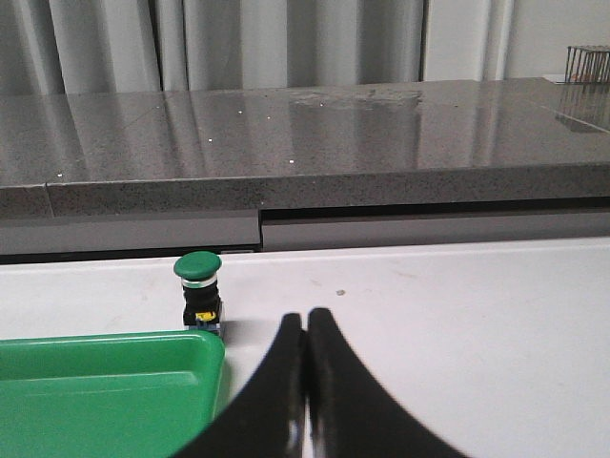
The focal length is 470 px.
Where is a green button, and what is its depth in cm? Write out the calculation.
Pixel: (195, 266)
Opposite edges: (174, 265), (220, 265)
Apparent size = 220 - 174 = 46 px
Real size: about 3.7 cm
Depth = focal length * real size / apparent size = 470 * 3.7 / 46 = 37.8 cm
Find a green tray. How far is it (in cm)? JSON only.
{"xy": [124, 395], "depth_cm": 36.0}
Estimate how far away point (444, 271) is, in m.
0.51
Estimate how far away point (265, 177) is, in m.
0.51
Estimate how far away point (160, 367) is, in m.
0.38
